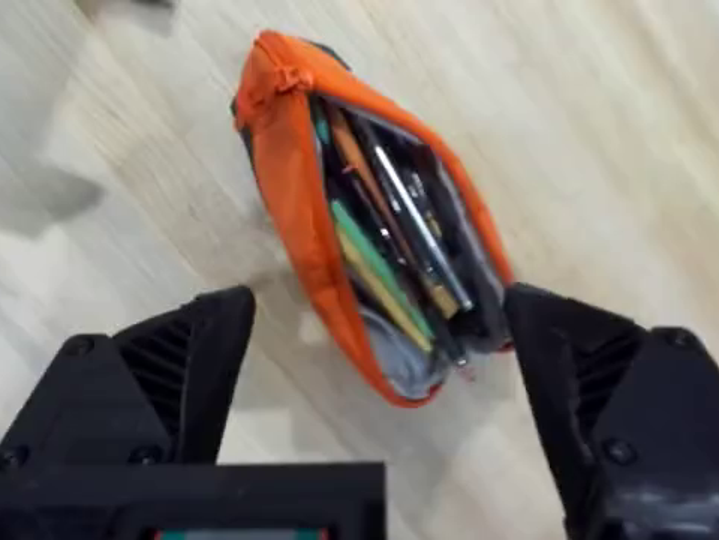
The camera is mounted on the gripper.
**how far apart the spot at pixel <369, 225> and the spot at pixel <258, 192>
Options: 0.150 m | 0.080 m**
0.080 m

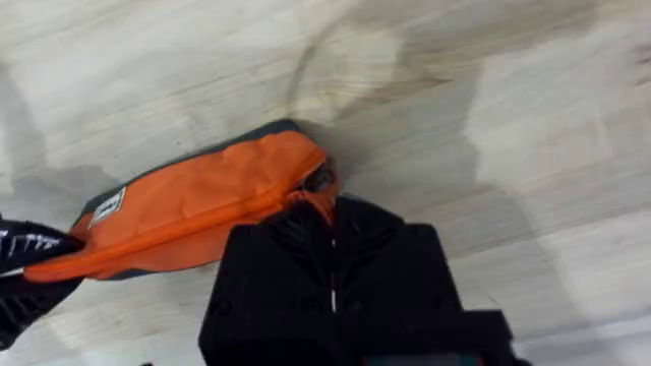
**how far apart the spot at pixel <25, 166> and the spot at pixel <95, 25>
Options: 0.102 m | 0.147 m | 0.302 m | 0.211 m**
0.147 m

